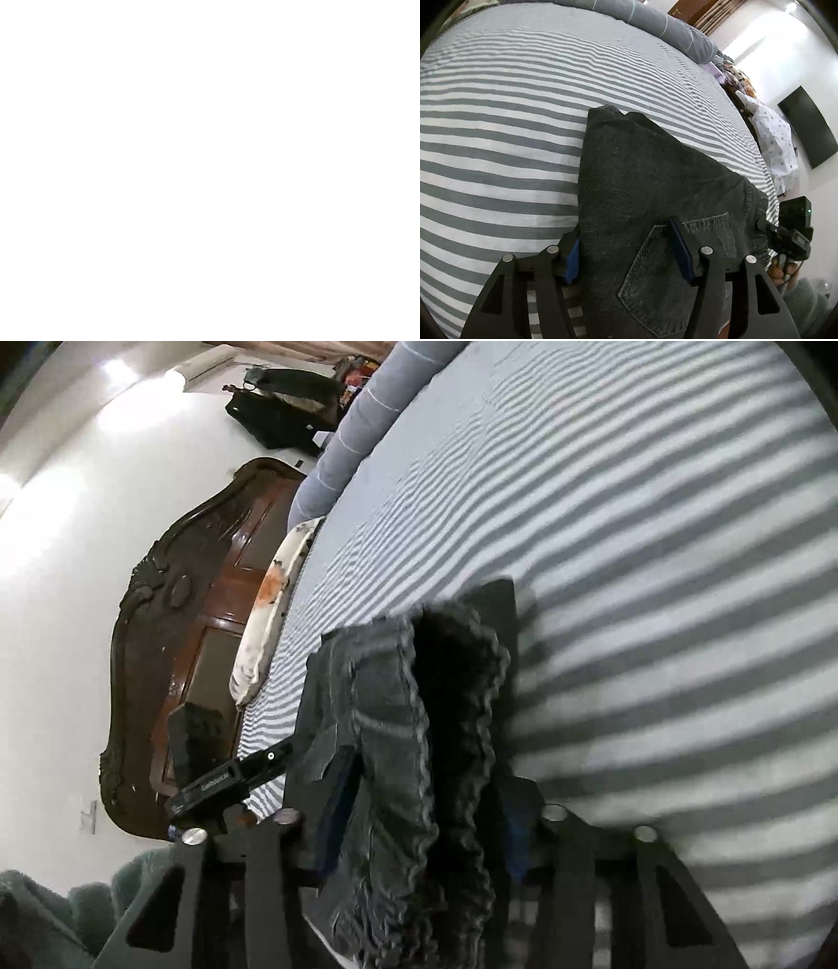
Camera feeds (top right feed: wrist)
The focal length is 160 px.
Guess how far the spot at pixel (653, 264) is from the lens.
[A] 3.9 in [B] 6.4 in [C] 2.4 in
A
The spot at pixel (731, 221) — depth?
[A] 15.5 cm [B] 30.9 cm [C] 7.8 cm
A
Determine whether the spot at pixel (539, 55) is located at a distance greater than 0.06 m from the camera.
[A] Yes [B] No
A
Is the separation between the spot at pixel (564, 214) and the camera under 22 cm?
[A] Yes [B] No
A
